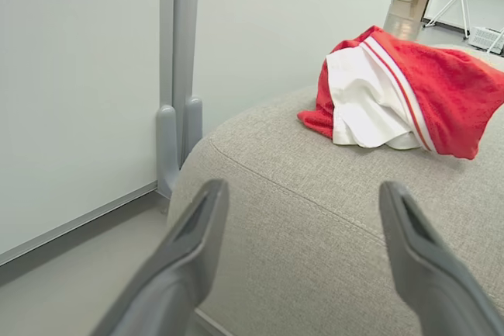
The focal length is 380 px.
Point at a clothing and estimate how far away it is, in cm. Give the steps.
Position in the image: (410, 95)
Edge pixels: (390, 146), (419, 44)
Size in pixels = sqrt((419 - 390)^2 + (146 - 44)^2) = 106 px
Actual size ≈ 11.2 cm
Depth = focal length * actual size / size in pixels = 380 * 11.2 / 106 = 40.2 cm
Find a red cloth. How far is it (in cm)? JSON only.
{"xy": [458, 85], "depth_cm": 38.3}
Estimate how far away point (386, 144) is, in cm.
42.4
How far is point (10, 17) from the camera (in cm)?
42.3
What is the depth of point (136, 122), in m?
0.65
